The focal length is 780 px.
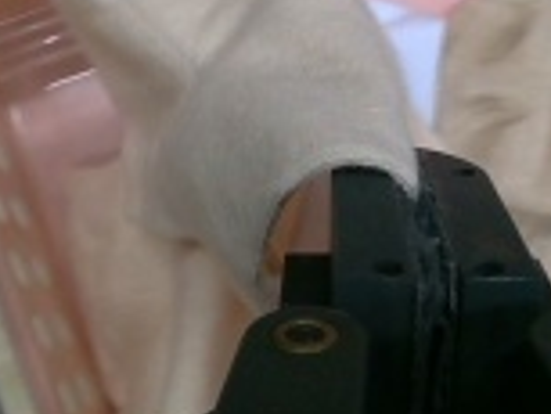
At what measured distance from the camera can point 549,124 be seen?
0.205 meters

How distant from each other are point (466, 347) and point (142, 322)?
126 millimetres

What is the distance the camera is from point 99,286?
0.661ft

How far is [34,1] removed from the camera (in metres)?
0.215

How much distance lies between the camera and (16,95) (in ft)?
0.715

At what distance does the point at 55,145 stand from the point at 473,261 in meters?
0.157

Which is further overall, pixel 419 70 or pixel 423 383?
pixel 419 70

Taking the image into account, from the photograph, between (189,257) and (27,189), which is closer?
(189,257)

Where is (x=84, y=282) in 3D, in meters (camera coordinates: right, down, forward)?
(-0.048, 0.019, 0.204)

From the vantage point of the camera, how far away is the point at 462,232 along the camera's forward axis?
9.1cm

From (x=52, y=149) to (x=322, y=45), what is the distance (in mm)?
103

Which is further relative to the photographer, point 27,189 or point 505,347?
point 27,189

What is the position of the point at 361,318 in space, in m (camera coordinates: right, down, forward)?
(0.009, 0.012, 0.083)

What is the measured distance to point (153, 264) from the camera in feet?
0.635

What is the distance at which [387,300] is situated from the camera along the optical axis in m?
0.082

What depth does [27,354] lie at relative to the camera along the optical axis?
0.544 ft

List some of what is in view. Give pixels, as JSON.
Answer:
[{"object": "beige fabric sock", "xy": [246, 88]}]

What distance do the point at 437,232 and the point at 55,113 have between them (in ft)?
0.491
